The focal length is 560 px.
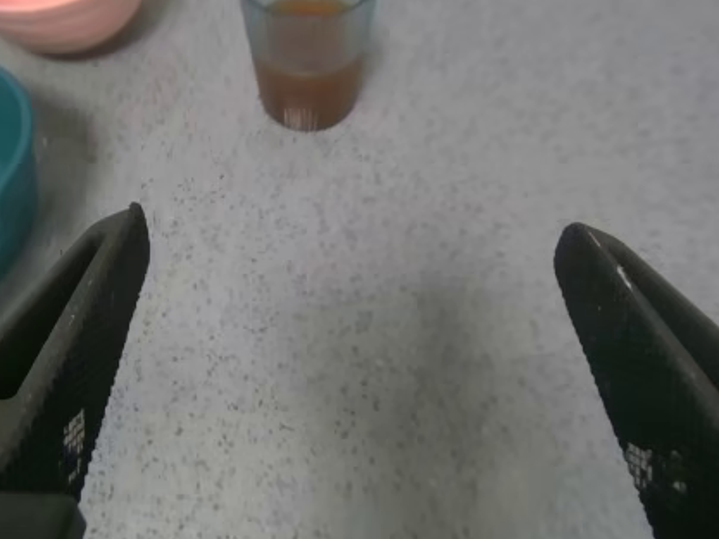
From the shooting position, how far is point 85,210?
0.355 metres

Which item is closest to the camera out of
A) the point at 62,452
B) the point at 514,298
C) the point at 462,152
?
the point at 62,452

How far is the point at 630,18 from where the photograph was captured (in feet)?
1.517

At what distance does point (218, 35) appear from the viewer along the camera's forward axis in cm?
42.7

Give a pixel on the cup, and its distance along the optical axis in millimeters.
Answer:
(307, 30), 305 millimeters

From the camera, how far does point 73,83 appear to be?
15.69 inches

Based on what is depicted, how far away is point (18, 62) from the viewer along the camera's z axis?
40.2cm

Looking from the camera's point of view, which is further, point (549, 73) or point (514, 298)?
point (549, 73)

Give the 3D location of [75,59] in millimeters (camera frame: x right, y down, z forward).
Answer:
(-219, -163, 408)

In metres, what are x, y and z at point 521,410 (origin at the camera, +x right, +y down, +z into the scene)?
(0.090, 0.079, 0.325)

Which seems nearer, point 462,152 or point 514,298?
point 514,298

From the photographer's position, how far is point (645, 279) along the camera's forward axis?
0.339ft

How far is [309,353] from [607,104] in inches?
11.28

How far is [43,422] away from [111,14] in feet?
1.249

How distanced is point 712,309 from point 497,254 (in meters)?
0.131

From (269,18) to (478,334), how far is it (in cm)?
21.7

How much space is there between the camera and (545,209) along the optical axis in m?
0.382

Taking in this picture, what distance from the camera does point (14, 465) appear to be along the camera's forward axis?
0.065 m
